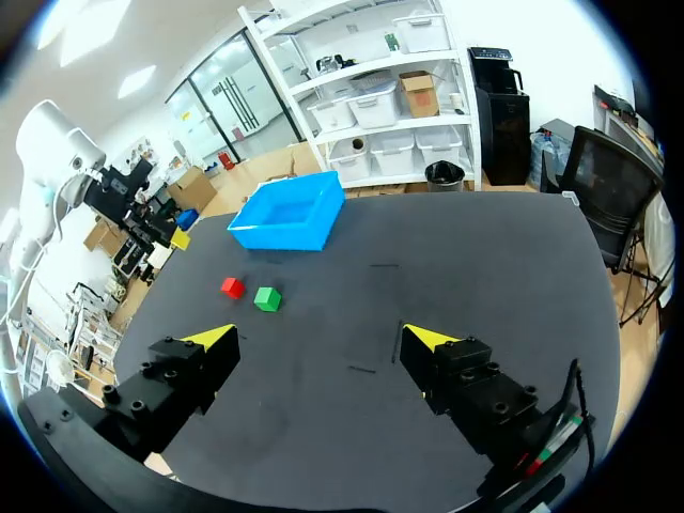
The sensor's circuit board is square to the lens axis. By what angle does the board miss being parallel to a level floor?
approx. 45°
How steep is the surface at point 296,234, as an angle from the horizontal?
approx. 87°
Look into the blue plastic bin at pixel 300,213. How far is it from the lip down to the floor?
approx. 6.9 cm
